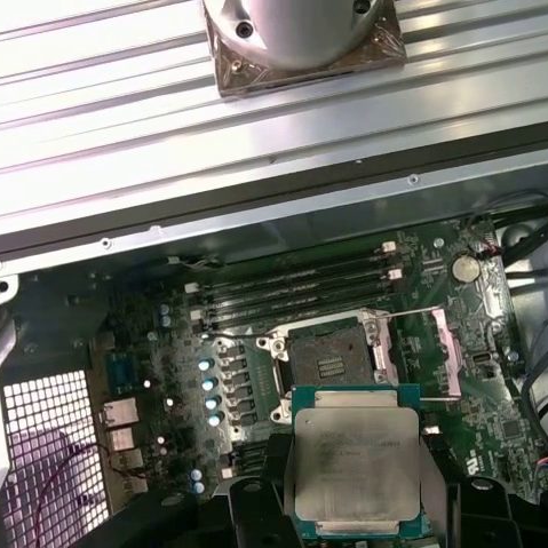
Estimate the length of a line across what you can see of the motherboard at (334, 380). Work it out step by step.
Physical size: about 30.1 cm
Edge pixels: (103, 412), (520, 355)
Size in pixels = sqrt((520 - 103)^2 + (412 - 355)^2) = 421 px
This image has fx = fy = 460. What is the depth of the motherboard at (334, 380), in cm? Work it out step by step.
Depth = focal length * physical size / size in pixels = 460 * 30.1 / 421 = 32.9 cm
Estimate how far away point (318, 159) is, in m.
0.377
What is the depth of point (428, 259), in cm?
34.4
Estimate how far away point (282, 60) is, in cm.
36.0
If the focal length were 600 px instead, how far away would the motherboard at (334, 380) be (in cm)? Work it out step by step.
Depth = focal length * physical size / size in pixels = 600 * 30.1 / 421 = 42.9 cm
